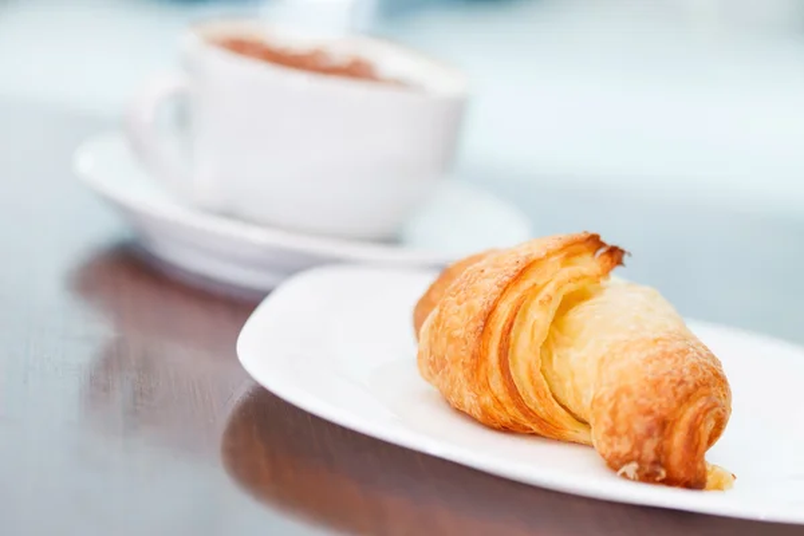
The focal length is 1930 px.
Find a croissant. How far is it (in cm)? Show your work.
Position in the image: (575, 359)
Opposite edges: (433, 284), (722, 432)
Size in pixels = sqrt((722 - 433)^2 + (432 - 284)^2) = 325 px
Real size: about 8.3 cm
Depth = focal length * real size / size in pixels = 1930 * 8.3 / 325 = 49.3 cm
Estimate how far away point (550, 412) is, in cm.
49.1
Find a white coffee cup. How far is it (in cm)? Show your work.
Position in the image: (300, 133)
Opposite edges: (126, 119), (456, 144)
Size in pixels = sqrt((456 - 126)^2 + (144 - 119)^2) = 331 px
Real size: about 11.3 cm
Depth = focal length * real size / size in pixels = 1930 * 11.3 / 331 = 65.9 cm
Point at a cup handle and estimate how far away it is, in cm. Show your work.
Position in the image: (152, 130)
Opposite edges: (153, 79), (162, 180)
Size in pixels = sqrt((162 - 153)^2 + (180 - 79)^2) = 101 px
Real size: about 3.5 cm
Depth = focal length * real size / size in pixels = 1930 * 3.5 / 101 = 66.9 cm
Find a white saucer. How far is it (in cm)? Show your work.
Position in the image: (283, 248)
Opposite edges: (78, 176), (528, 236)
Size in pixels = sqrt((528 - 78)^2 + (236 - 176)^2) = 454 px
Real size: about 14.9 cm
Depth = focal length * real size / size in pixels = 1930 * 14.9 / 454 = 63.3 cm
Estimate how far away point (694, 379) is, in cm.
47.3
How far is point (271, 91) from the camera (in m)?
0.640
